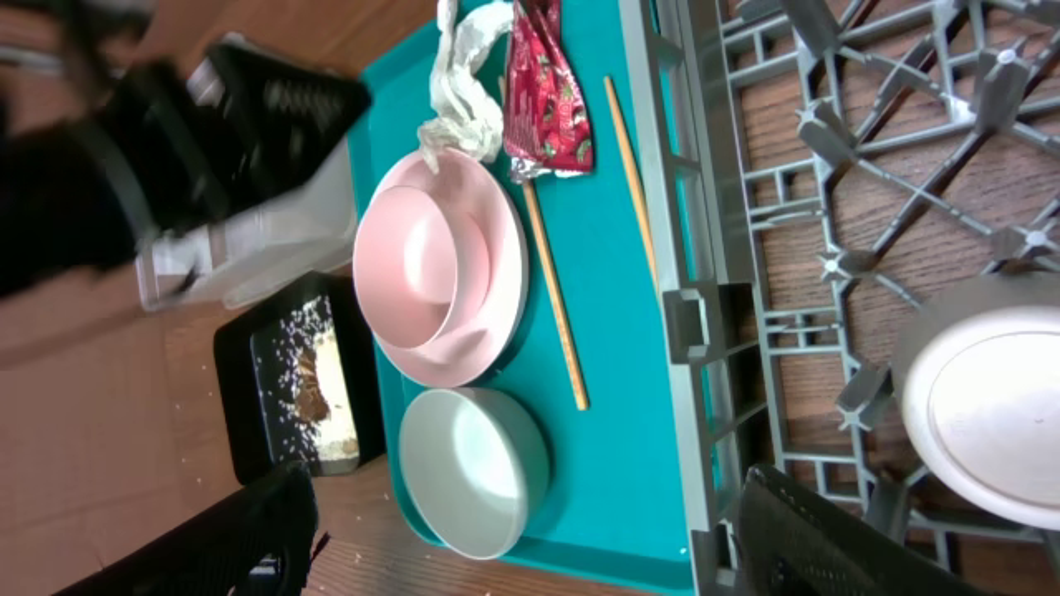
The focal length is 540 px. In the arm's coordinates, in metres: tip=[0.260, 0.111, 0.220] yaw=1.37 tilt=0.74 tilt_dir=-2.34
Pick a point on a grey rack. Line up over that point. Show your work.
Grey rack: at (686, 43)
Where the gripper would land: (792, 345)
Gap right in the picture ≈ -0.040 m
Gap up in the picture ≈ 0.142 m
Picture right, in the arm's axes = (cos(yaw), sin(yaw)) = (cos(1.37), sin(1.37)) = (0.199, 0.980)
Picture up, in the arm's axes = (-sin(yaw), cos(yaw)) = (-0.980, 0.199)
Move = gap right · picture right + gap up · picture up = -0.040 · (0.199, 0.980) + 0.142 · (-0.980, 0.199) = (-0.147, -0.011) m
Goal = tip + move = (0.260, 0.111) + (-0.147, -0.011) = (0.113, 0.100) m
Length of the move = √((-0.147)² + (-0.011)²) = 0.147 m
Lined up before the move (within 0.02 m)? 0.147 ≥ 0.02, so no
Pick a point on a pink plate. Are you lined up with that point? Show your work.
Pink plate: at (448, 363)
Where the gripper would land: (792, 345)
Gap right in the picture ≈ -0.246 m
Gap up in the picture ≈ -0.038 m
Picture right, in the arm's axes = (cos(yaw), sin(yaw)) = (cos(1.37), sin(1.37)) = (0.199, 0.980)
Picture up, in the arm's axes = (-sin(yaw), cos(yaw)) = (-0.980, 0.199)
Move = gap right · picture right + gap up · picture up = -0.246 · (0.199, 0.980) + (-0.038) · (-0.980, 0.199) = (-0.012, -0.249) m
Goal = tip + move = (0.260, 0.111) + (-0.012, -0.249) = (0.248, -0.138) m
Length of the move = √((-0.012)² + (-0.249)²) = 0.249 m
Lined up (within 0.02 m)? 0.249 ≥ 0.02, so no
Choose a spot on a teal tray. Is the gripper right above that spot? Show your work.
Teal tray: at (605, 535)
Where the gripper would land: (792, 345)
Gap right in the picture ≈ -0.112 m
Gap up in the picture ≈ -0.139 m
Picture right, in the arm's axes = (cos(yaw), sin(yaw)) = (cos(1.37), sin(1.37)) = (0.199, 0.980)
Picture up, in the arm's axes = (-sin(yaw), cos(yaw)) = (-0.980, 0.199)
Move = gap right · picture right + gap up · picture up = -0.112 · (0.199, 0.980) + (-0.139) · (-0.980, 0.199) = (0.114, -0.137) m
Goal = tip + move = (0.260, 0.111) + (0.114, -0.137) = (0.374, -0.026) m
Length of the move = √(0.114² + (-0.137)²) = 0.178 m
Lined up (within 0.02 m)? 0.178 ≥ 0.02, so no
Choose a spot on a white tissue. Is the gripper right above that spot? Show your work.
White tissue: at (466, 129)
Where the gripper would land: (792, 345)
Gap right in the picture ≈ -0.215 m
Gap up in the picture ≈ 0.136 m
Picture right, in the arm's axes = (cos(yaw), sin(yaw)) = (cos(1.37), sin(1.37)) = (0.199, 0.980)
Picture up, in the arm's axes = (-sin(yaw), cos(yaw)) = (-0.980, 0.199)
Move = gap right · picture right + gap up · picture up = -0.215 · (0.199, 0.980) + 0.136 · (-0.980, 0.199) = (-0.176, -0.184) m
Goal = tip + move = (0.260, 0.111) + (-0.176, -0.184) = (0.084, -0.073) m
Length of the move = √((-0.176)² + (-0.184)²) = 0.255 m
Lined up (within 0.02 m)? 0.255 ≥ 0.02, so no
